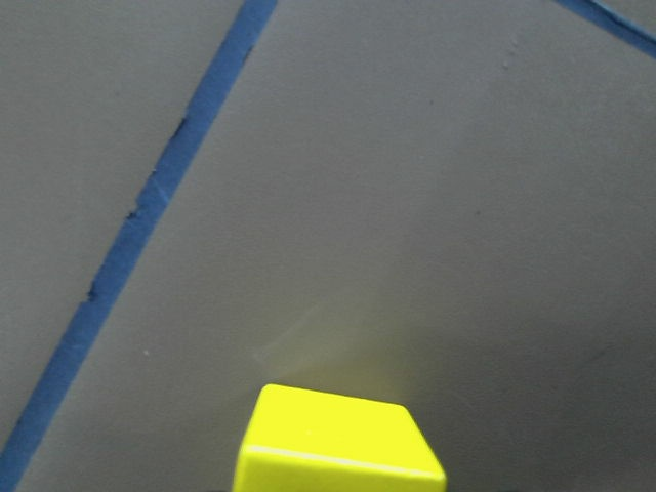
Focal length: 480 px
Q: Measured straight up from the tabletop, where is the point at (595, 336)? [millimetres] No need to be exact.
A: 0 mm
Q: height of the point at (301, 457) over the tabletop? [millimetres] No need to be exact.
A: 48 mm
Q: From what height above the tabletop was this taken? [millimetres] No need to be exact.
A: 159 mm
